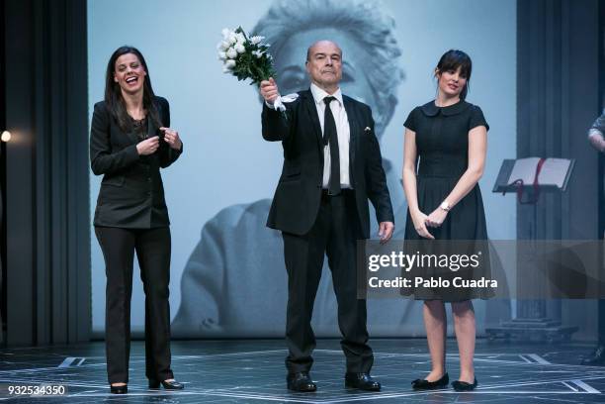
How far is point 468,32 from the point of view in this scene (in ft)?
46.8

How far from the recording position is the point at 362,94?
1423 centimetres

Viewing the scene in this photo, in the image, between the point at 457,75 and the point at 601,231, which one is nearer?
the point at 457,75

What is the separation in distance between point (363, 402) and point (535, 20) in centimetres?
694

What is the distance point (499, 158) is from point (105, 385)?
5.76 metres

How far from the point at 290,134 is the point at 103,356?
377 centimetres

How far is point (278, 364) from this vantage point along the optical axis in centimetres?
1090

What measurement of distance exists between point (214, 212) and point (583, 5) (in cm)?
294

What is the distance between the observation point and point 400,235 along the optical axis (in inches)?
564

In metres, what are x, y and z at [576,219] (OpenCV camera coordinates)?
(1.90, 0.12, 14.16)

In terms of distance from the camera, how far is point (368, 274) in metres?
14.0

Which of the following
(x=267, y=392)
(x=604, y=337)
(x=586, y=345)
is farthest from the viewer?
(x=586, y=345)

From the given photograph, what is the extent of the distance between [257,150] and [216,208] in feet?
1.64

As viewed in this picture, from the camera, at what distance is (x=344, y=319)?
8.62 m

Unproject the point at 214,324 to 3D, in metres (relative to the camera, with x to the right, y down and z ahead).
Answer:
(-0.62, 0.85, 14.26)

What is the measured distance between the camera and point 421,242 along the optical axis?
8578 mm

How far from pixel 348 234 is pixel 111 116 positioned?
111cm

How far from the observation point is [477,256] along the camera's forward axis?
8.43 meters

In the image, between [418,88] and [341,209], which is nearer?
[341,209]

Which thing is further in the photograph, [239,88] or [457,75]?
[239,88]

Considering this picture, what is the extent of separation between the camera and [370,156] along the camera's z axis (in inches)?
346

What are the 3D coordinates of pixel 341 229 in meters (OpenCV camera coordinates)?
(0.16, 0.11, 8.57)

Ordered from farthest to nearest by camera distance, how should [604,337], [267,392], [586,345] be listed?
1. [586,345]
2. [604,337]
3. [267,392]
